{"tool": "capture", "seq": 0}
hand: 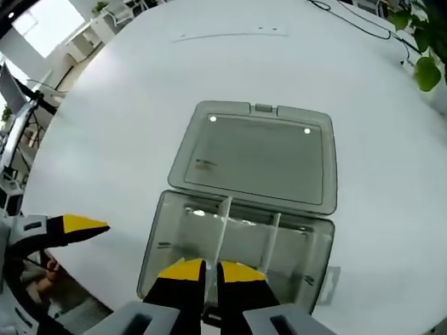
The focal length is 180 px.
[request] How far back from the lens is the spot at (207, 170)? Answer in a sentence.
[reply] The depth at the spot at (207, 170) is 0.182 meters.
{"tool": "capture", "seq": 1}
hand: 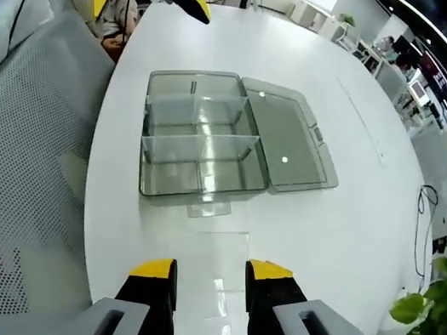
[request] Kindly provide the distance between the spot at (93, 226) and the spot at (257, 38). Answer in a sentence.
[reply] From the spot at (93, 226) to the spot at (257, 38) it is 0.539 meters.
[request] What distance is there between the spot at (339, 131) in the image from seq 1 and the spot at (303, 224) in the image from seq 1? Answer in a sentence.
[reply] The spot at (339, 131) in the image from seq 1 and the spot at (303, 224) in the image from seq 1 are 0.219 meters apart.
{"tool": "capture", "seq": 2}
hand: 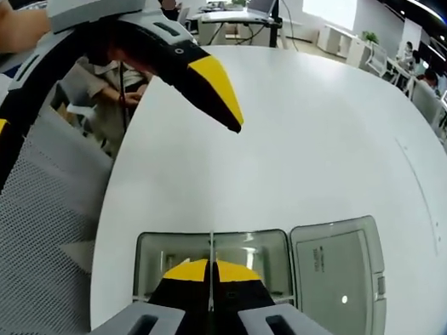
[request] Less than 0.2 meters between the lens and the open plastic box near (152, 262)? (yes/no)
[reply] Yes
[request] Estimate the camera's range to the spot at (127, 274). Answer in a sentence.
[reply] The distance from the camera to the spot at (127, 274) comes out to 0.137 meters.
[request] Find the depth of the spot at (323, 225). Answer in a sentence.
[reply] The spot at (323, 225) lies at roughly 0.135 meters from the camera.
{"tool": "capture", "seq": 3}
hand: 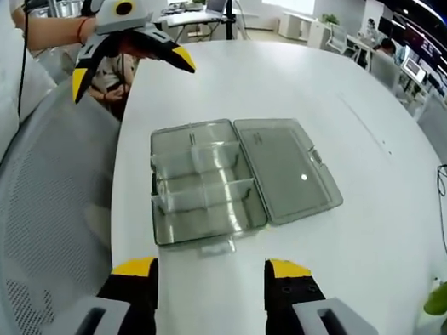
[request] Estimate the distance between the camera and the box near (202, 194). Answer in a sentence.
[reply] The camera is separated from the box near (202, 194) by 0.194 meters.
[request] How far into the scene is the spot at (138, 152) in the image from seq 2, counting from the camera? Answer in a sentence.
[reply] From where the picture was taken, the spot at (138, 152) in the image from seq 2 is about 0.232 meters away.
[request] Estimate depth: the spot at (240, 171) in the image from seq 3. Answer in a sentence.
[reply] The depth at the spot at (240, 171) in the image from seq 3 is 0.238 meters.
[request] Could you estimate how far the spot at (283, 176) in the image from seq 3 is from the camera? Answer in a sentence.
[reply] The distance from the camera to the spot at (283, 176) in the image from seq 3 comes out to 0.226 meters.
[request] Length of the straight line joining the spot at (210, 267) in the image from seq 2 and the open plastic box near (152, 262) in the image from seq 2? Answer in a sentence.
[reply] The distance separating the spot at (210, 267) in the image from seq 2 and the open plastic box near (152, 262) in the image from seq 2 is roughly 0.060 meters.
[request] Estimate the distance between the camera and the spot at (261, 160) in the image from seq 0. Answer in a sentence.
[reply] The spot at (261, 160) in the image from seq 0 has a depth from the camera of 0.178 meters.
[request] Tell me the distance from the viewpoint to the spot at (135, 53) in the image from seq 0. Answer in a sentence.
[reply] From the look of it, the spot at (135, 53) in the image from seq 0 is 0.402 meters from the camera.
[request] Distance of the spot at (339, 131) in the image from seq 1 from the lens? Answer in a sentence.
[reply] The z-distance from the camera to the spot at (339, 131) in the image from seq 1 is 0.303 meters.
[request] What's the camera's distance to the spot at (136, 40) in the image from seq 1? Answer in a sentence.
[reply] Relative to the camera, the spot at (136, 40) in the image from seq 1 sits at a depth of 0.297 meters.
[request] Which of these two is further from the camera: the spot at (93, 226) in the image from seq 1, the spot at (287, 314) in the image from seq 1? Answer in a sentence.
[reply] Comparing the spot at (287, 314) in the image from seq 1 and the spot at (93, 226) in the image from seq 1, the more distant object is the spot at (93, 226) in the image from seq 1.
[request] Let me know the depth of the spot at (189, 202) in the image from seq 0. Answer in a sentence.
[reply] The camera sees the spot at (189, 202) in the image from seq 0 at a depth of 0.182 meters.
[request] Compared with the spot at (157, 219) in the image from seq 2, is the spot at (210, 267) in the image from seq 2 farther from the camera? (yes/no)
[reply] No
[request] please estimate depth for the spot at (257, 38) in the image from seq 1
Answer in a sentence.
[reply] The spot at (257, 38) in the image from seq 1 sits 0.397 meters from the camera.
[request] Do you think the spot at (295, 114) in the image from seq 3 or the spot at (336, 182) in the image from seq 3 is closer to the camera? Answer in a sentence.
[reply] The spot at (295, 114) in the image from seq 3 and the spot at (336, 182) in the image from seq 3 differ in depth, and the closer of them is the spot at (336, 182) in the image from seq 3.
